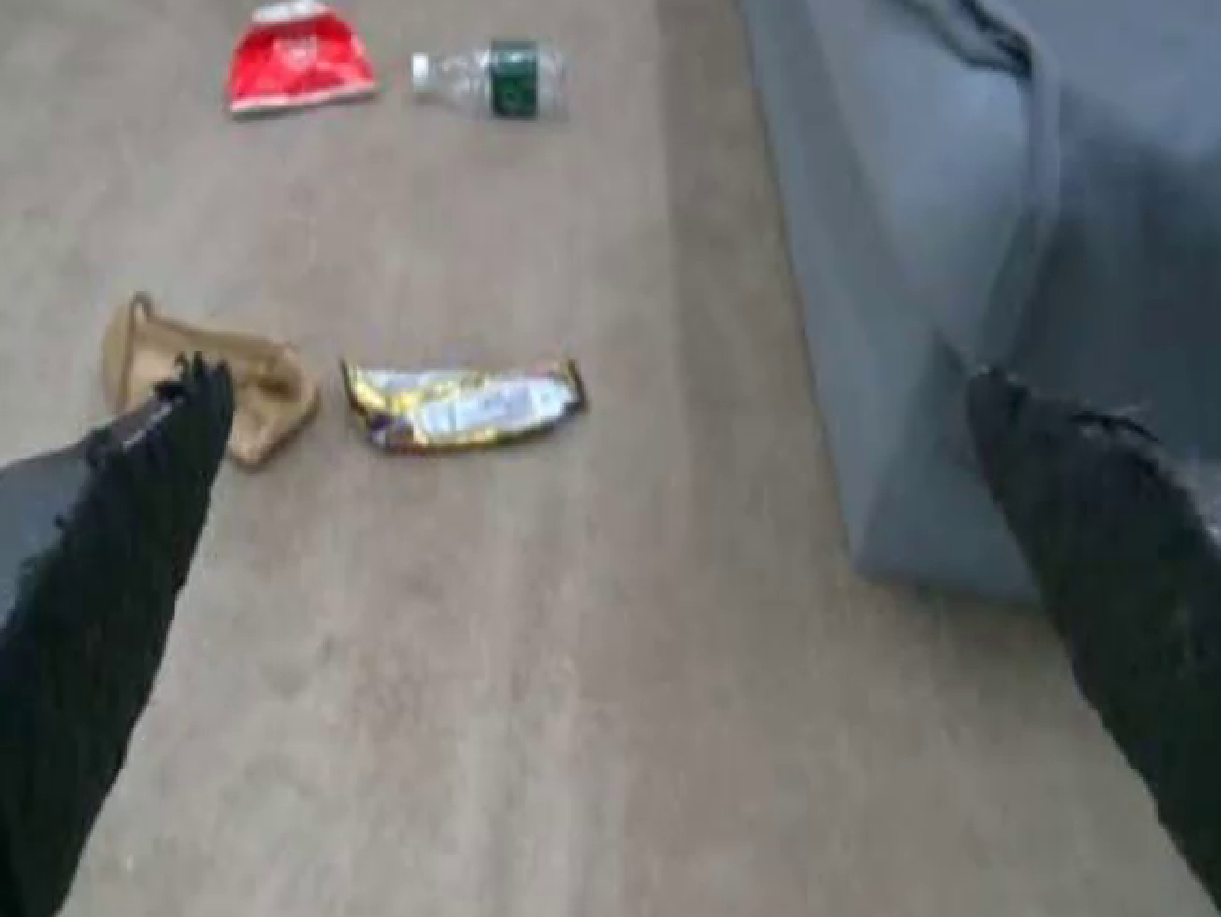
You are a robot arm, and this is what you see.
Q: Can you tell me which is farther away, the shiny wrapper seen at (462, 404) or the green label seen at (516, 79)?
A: The green label is farther.
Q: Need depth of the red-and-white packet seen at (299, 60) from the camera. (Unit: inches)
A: Looks like 40.8 inches.
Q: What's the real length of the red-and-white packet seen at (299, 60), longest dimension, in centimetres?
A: About 15.1 centimetres.
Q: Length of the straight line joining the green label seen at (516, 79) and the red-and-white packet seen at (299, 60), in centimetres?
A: They're about 24.9 centimetres apart.
